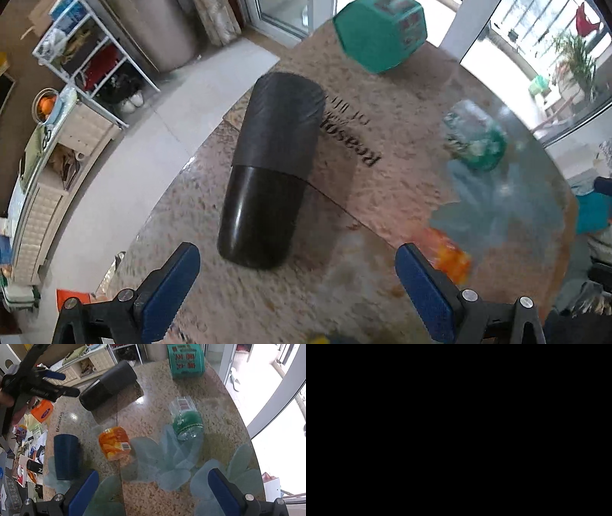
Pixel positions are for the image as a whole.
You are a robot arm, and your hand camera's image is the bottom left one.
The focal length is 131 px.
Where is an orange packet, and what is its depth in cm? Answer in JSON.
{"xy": [113, 443], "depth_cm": 24.9}
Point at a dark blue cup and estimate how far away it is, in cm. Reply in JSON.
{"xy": [66, 456], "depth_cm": 26.3}
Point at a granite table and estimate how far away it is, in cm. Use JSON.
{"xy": [153, 510], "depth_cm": 23.6}
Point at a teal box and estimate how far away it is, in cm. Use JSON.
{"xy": [186, 360], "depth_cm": 28.6}
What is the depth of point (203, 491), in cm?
23.5
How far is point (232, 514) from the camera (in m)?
0.062
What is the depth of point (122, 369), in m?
0.326
